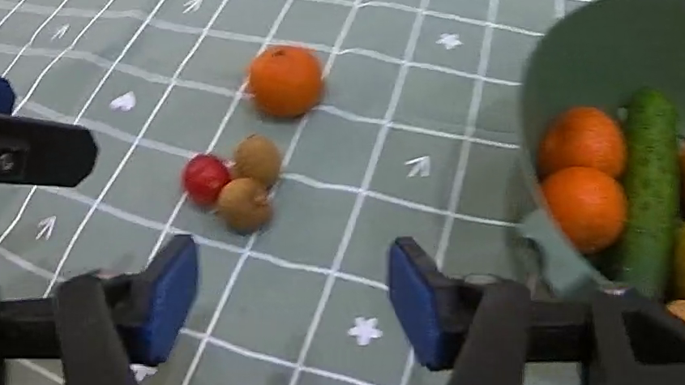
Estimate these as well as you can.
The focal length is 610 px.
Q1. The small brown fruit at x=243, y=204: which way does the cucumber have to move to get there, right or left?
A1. Left

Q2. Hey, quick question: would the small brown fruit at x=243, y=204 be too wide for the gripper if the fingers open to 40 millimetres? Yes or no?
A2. No

